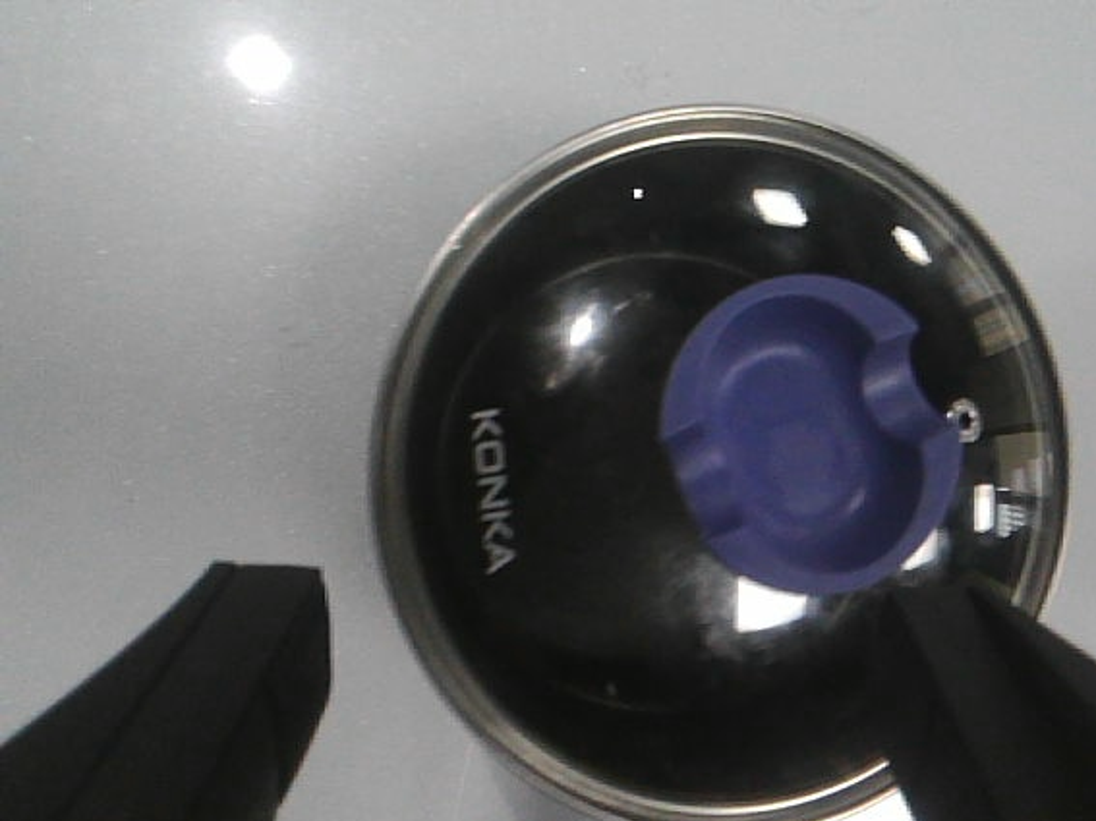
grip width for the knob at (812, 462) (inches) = 2
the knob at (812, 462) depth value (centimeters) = 19
